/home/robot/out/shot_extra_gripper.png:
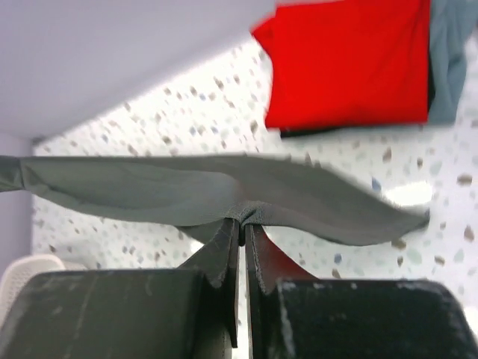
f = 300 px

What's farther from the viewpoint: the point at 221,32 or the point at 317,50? the point at 221,32
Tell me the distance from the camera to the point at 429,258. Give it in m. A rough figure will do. roughly 0.44 m
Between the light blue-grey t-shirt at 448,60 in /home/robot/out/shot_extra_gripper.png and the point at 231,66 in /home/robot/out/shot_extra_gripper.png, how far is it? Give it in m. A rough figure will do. roughly 0.41 m
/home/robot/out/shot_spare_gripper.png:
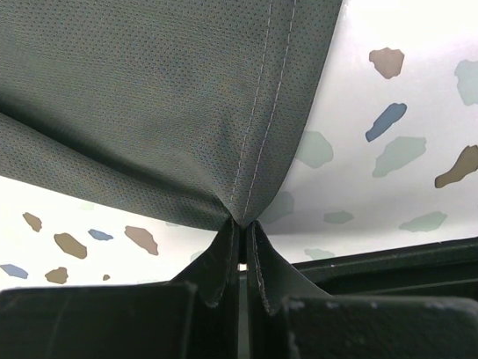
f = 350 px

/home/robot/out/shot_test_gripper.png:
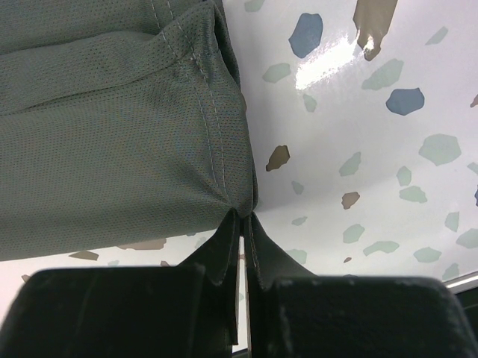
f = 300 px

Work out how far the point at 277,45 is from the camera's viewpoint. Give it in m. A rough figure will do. roughly 0.11 m
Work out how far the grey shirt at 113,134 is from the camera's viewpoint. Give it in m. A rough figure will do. roughly 0.13 m
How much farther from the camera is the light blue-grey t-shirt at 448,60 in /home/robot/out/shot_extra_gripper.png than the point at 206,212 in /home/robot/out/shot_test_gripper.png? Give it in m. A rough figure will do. 0.30 m
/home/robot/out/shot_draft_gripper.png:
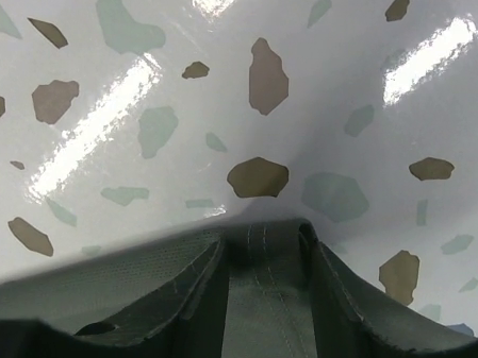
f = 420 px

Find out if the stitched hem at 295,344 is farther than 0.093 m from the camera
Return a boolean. true
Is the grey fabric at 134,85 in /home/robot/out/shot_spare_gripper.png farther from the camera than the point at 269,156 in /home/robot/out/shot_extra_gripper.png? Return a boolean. false
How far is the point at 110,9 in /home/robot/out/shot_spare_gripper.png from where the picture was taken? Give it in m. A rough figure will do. roughly 0.11 m
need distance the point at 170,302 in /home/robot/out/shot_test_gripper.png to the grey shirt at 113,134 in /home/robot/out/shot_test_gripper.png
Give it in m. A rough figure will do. roughly 0.12 m
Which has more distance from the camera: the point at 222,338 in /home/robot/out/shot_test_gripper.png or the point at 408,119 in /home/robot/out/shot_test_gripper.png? the point at 408,119 in /home/robot/out/shot_test_gripper.png
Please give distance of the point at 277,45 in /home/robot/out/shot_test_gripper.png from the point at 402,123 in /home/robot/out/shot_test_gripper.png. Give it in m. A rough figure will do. roughly 0.07 m
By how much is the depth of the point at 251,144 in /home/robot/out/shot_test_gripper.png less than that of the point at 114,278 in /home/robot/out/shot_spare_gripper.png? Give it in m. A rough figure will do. 0.05 m
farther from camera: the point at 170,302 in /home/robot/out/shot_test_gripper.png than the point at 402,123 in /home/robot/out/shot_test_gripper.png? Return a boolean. false
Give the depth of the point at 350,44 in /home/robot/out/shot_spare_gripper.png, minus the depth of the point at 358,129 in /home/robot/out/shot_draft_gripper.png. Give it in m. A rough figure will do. -0.03 m
